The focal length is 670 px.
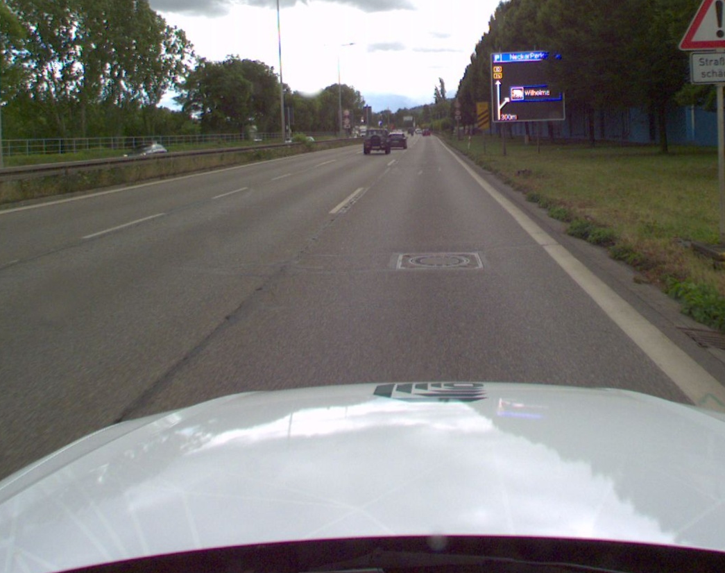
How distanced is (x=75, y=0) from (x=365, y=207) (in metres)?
55.5

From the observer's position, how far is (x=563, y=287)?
6.44m

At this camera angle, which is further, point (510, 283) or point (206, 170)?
point (206, 170)

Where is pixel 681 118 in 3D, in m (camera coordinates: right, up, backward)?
(18.94, 9.57, -37.40)

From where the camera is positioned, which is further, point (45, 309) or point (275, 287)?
point (275, 287)

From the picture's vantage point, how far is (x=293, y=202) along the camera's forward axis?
14.9 meters

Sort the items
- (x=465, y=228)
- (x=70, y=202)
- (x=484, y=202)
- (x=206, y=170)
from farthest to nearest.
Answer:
(x=206, y=170), (x=70, y=202), (x=484, y=202), (x=465, y=228)

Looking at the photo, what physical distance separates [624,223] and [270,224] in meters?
5.61

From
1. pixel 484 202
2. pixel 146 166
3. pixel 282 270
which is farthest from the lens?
pixel 146 166

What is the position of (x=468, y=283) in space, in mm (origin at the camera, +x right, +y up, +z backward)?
(1072, 44, -6823)

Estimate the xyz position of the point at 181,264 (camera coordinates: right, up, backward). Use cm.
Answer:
(-208, 29, -821)

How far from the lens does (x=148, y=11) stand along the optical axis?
6818 cm

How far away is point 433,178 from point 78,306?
1570 cm

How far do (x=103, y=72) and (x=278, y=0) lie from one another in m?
28.5

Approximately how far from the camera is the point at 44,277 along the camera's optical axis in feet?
25.9

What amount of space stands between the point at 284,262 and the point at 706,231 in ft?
16.0

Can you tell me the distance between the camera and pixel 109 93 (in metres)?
66.8

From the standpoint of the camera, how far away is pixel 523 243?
896 centimetres

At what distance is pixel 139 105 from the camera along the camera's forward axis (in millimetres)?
69779

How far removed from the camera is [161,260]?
8.50 metres

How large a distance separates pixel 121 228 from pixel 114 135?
62.7 meters

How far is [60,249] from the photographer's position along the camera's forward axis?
9368mm
